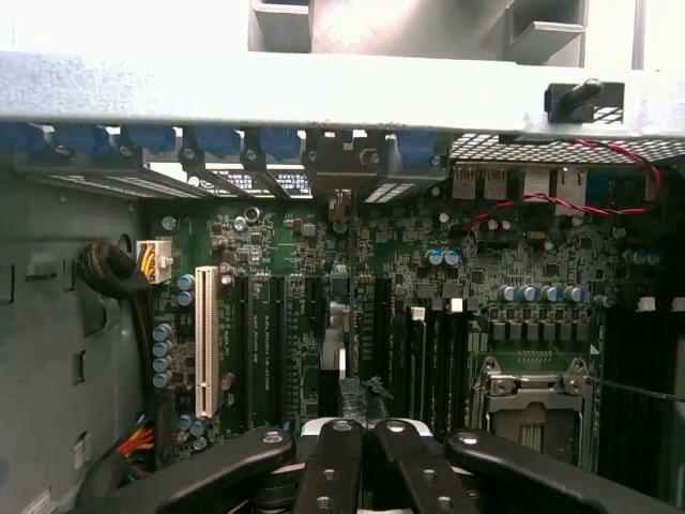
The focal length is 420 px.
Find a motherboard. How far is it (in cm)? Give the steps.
Pixel: (462, 305)
Opposite edges: (154, 308), (604, 321)
Apparent size = sqrt((604 - 154)^2 + (321 - 308)^2) = 450 px
True size: about 27.2 cm
Distance = focal length * true size / apparent size = 420 * 27.2 / 450 = 25.4 cm
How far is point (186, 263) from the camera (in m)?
0.247
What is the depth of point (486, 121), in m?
0.100
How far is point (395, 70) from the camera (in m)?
0.098
